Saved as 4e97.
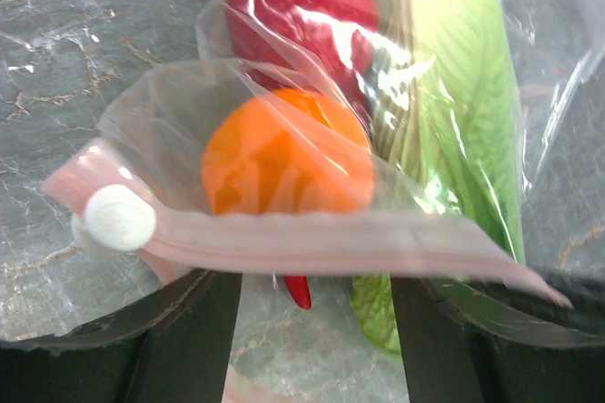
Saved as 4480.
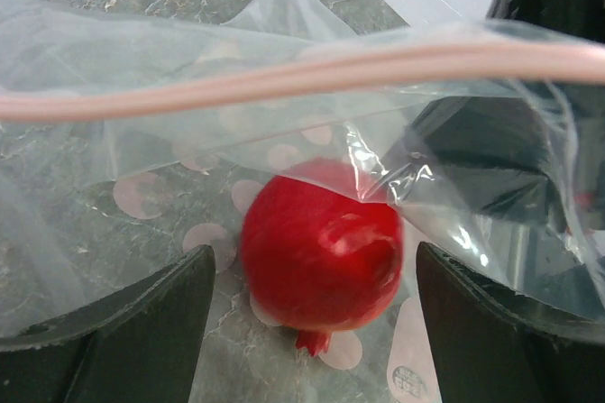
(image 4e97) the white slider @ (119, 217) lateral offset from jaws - 5.2 centimetres to the left
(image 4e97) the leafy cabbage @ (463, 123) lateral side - right
